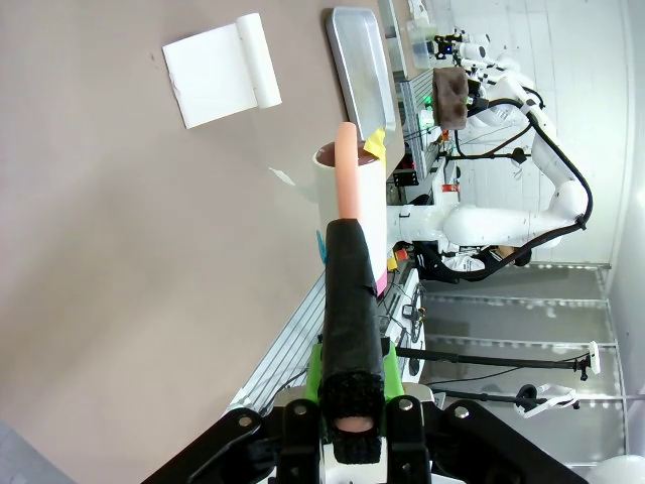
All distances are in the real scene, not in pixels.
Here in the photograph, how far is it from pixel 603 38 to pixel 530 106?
113.73 inches

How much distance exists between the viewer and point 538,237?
89.4cm

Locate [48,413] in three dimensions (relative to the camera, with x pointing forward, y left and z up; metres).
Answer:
(0.236, 0.243, -0.148)

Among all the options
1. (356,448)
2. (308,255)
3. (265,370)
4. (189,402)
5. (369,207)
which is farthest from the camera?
(308,255)

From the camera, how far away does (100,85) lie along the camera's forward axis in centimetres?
27.8

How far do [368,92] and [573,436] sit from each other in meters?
2.986

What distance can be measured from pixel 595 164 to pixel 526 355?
203.2 cm

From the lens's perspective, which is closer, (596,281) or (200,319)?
(200,319)

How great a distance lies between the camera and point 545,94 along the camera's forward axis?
9.284 feet

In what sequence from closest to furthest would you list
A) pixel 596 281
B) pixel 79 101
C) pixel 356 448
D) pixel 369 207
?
pixel 356 448, pixel 369 207, pixel 79 101, pixel 596 281

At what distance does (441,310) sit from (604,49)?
3.222 m

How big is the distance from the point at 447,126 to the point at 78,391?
92.5 cm

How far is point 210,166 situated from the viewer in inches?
16.58

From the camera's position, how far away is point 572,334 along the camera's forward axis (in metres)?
2.932

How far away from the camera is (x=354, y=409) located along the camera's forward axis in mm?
99

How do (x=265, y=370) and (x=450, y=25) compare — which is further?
(x=450, y=25)

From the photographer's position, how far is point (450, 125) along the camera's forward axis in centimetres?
86.0

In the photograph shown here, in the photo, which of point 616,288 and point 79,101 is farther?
point 616,288

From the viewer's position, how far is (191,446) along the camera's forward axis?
0.271 feet

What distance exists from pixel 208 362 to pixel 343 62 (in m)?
0.600

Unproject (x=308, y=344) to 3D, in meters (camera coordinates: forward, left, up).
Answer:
(0.633, 0.023, -0.171)

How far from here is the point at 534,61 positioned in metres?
2.716

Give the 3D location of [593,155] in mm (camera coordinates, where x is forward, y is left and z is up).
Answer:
(2877, -2718, 919)
